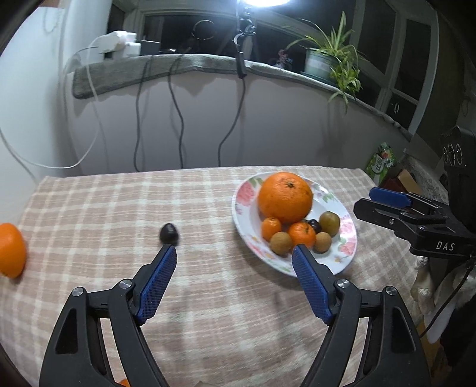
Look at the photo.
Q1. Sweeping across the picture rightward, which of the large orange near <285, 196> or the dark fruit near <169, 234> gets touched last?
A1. The large orange.

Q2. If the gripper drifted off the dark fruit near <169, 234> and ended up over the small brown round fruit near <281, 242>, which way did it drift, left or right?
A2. Right.

